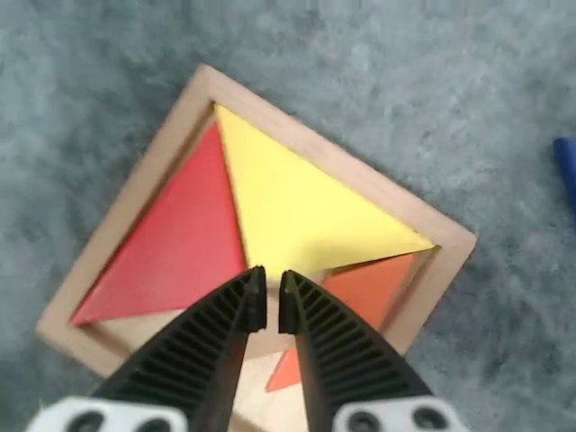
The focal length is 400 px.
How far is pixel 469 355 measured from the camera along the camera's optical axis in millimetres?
160

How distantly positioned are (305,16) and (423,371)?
0.148m

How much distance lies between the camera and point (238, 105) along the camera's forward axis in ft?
0.505

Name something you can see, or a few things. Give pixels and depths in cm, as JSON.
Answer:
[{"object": "yellow triangle", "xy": [297, 207], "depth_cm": 15.3}, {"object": "red triangle", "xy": [175, 238], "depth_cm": 15.6}, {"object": "square wooden tray", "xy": [133, 202], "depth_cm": 15.6}]

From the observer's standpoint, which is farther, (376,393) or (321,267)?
(321,267)

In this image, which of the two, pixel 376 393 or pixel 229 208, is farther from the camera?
pixel 229 208

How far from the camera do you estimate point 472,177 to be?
15.9cm

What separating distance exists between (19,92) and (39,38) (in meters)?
0.023

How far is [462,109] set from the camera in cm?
15.9

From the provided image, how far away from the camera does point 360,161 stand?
152 mm

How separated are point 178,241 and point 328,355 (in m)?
0.085

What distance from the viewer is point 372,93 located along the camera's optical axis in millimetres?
160

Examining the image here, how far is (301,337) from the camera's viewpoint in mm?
105

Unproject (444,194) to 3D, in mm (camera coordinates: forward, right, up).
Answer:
(159, 58, 8)

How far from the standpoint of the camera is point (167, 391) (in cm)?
8.0

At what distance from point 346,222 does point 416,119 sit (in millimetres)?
50

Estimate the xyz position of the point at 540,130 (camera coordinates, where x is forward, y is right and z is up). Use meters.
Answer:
(0.158, 0.095, 0.033)
